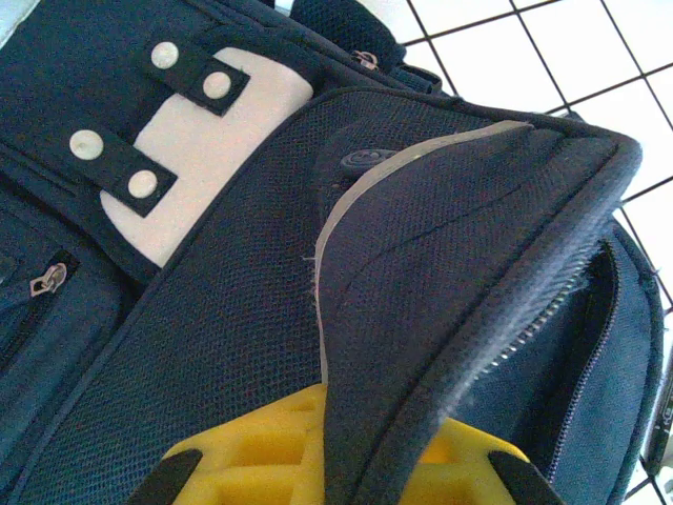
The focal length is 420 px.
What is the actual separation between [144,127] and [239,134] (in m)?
0.046

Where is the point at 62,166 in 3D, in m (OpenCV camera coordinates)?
(-0.125, -0.041, 0.190)

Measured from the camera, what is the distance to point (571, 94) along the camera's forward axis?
378mm

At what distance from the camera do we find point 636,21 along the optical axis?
41.0cm

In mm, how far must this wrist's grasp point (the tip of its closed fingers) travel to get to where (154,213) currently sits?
138

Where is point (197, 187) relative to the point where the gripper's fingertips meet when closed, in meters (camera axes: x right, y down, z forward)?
(-0.065, -0.065, 0.099)

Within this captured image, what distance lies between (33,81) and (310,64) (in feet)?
0.439

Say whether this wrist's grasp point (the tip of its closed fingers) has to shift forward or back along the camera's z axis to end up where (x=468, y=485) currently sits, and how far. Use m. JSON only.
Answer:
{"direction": "back", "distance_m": 0.036}

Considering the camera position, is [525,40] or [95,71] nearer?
[95,71]

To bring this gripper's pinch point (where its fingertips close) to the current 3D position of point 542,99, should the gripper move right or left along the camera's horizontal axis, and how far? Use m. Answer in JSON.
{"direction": "right", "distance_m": 0.185}

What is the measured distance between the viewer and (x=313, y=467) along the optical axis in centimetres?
6.0

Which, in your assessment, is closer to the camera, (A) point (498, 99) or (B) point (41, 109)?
(B) point (41, 109)

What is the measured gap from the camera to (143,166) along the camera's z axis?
192mm

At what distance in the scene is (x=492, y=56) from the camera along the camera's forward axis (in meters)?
0.368

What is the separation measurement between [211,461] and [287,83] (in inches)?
7.06

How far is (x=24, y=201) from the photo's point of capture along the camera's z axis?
18.7 cm

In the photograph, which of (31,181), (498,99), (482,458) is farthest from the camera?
(498,99)

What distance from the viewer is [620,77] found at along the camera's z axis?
39.3cm

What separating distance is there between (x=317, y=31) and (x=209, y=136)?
0.327 ft

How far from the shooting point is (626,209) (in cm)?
36.6

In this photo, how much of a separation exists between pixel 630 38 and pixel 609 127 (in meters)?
0.105

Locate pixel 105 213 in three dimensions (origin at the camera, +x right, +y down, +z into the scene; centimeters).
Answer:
(-10.4, -1.9, 18.8)

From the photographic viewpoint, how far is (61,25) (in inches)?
8.17

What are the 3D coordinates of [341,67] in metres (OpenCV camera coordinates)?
(0.003, -0.093, 0.205)

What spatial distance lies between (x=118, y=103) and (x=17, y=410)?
14.3 cm

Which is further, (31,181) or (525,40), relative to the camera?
(525,40)

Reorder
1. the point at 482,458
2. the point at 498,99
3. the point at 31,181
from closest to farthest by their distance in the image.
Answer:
the point at 482,458 → the point at 31,181 → the point at 498,99
